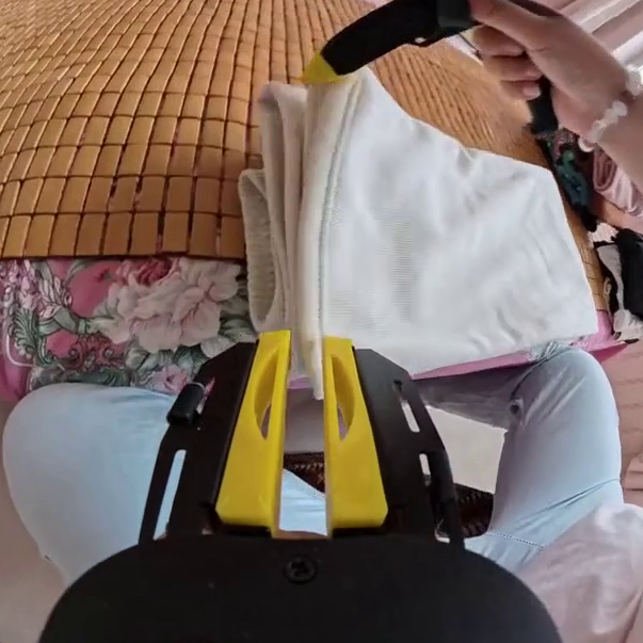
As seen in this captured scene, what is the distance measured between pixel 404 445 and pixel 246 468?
4.2cm

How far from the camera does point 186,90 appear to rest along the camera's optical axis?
292 millimetres

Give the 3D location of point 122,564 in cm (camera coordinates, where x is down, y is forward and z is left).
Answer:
(4.8, 3.9, 3.9)

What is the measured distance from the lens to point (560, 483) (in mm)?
309

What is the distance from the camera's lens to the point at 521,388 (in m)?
0.540

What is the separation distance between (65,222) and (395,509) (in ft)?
1.110

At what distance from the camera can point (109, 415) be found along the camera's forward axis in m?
0.201

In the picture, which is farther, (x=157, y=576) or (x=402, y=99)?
(x=402, y=99)

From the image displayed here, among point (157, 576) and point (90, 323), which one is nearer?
point (157, 576)

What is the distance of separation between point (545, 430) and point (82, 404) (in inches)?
24.59

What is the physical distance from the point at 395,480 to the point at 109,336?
0.867 ft

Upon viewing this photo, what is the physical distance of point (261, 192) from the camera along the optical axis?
280mm

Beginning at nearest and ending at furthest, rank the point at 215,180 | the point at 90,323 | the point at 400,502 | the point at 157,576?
the point at 157,576
the point at 400,502
the point at 90,323
the point at 215,180

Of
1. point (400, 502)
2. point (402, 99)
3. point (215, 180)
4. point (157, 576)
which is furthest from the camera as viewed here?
point (402, 99)

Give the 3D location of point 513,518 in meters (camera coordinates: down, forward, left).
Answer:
(0.258, 0.300, -0.259)

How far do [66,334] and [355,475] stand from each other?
0.280 meters

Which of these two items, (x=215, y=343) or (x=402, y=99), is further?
(x=402, y=99)

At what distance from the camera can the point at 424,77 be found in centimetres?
55.3

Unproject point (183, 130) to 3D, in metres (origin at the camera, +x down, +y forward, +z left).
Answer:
(-0.218, 0.281, 0.154)

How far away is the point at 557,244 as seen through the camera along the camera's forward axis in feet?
1.392

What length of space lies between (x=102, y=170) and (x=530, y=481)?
0.668 metres

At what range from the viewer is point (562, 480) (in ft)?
1.021

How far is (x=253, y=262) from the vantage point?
275 millimetres
